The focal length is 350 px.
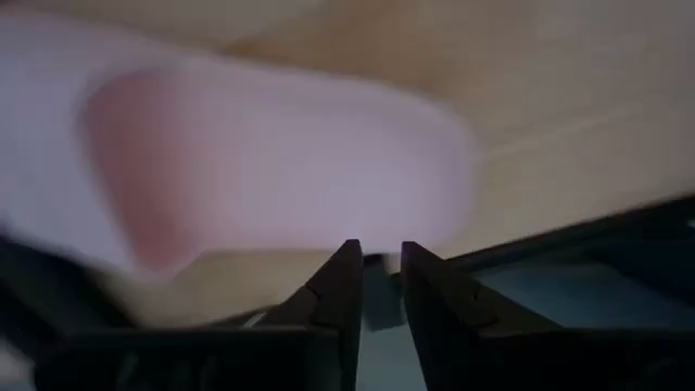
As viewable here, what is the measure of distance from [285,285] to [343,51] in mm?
149

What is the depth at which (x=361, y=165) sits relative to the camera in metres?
0.173

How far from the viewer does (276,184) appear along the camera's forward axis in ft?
0.581

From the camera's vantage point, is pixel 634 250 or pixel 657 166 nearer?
pixel 657 166

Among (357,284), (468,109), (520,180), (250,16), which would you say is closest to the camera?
(357,284)

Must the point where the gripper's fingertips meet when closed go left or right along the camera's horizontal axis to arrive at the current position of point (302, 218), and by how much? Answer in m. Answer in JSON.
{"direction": "left", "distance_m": 0.035}

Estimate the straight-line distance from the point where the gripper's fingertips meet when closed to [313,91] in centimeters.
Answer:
9.0

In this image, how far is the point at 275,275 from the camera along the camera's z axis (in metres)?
0.228

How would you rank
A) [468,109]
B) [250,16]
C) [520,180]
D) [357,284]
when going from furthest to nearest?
[520,180] > [468,109] > [250,16] > [357,284]

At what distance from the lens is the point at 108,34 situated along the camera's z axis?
0.154 meters

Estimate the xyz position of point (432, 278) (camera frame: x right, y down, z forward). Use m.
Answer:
(0.018, 0.018, 0.078)

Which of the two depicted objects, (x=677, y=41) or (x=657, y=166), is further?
(x=657, y=166)

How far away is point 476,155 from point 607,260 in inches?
4.60

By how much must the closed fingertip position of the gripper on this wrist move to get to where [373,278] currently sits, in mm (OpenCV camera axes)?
(4, 31, 114)

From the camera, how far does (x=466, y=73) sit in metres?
0.164

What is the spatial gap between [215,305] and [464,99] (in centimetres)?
20.5

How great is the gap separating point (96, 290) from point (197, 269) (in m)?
0.071

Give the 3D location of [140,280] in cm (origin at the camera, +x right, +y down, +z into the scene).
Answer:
(-13.8, 5.4, 23.0)

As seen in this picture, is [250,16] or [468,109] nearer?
[250,16]

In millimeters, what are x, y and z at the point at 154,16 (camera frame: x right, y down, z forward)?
(-85, -80, 152)

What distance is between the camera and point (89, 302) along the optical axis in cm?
22.9

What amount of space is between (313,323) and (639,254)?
0.240 meters

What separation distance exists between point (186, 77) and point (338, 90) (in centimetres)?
6.8

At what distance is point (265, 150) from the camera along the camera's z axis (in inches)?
6.69

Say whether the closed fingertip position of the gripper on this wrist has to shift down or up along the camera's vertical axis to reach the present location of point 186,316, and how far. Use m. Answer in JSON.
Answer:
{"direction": "down", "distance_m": 0.064}

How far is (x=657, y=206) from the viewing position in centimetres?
20.1

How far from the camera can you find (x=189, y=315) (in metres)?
0.247
